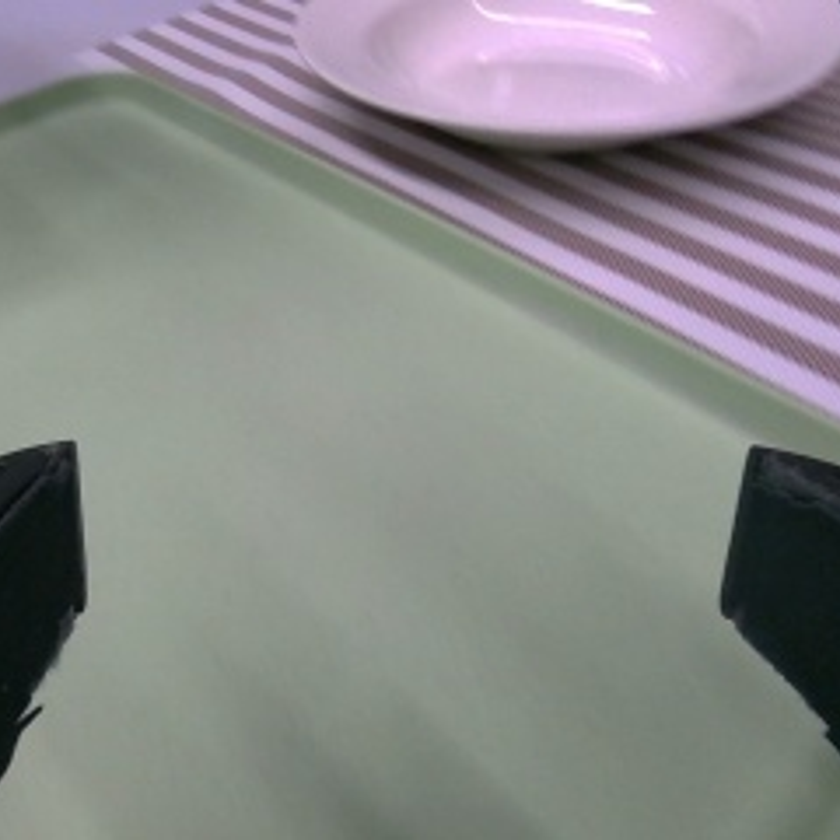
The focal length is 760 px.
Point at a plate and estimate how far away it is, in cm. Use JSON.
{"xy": [533, 75], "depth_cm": 32.9}
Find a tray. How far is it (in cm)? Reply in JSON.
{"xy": [407, 645], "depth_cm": 15.8}
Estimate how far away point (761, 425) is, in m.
0.186
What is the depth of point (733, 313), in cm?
22.6
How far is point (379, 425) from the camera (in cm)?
20.1
